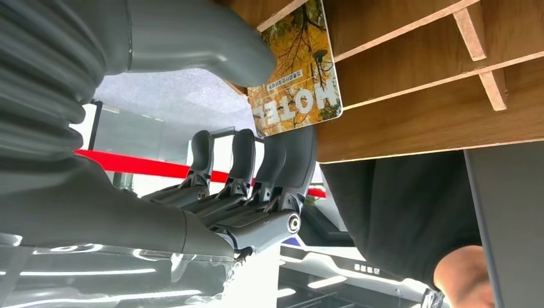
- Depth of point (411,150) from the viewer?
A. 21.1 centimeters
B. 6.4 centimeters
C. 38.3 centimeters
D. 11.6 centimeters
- D
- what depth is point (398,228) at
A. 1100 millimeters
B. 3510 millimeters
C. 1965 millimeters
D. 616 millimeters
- D
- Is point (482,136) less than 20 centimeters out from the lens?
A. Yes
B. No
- A
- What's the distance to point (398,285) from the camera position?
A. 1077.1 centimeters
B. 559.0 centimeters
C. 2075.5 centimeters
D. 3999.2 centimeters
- B
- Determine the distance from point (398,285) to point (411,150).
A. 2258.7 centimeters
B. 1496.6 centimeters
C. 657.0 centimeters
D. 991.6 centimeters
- C
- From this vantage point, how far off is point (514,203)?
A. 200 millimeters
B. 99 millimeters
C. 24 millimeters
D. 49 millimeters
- B
